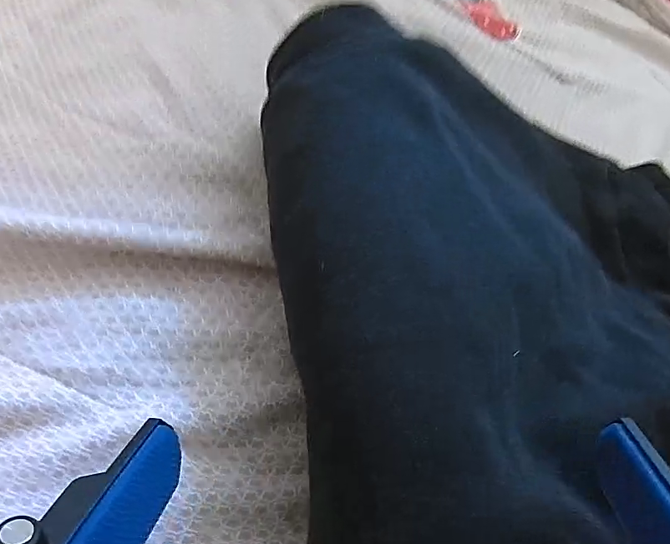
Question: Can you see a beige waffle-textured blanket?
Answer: Yep

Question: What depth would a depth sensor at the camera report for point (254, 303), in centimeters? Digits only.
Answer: 18.0

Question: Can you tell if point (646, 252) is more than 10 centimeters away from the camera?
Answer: Yep

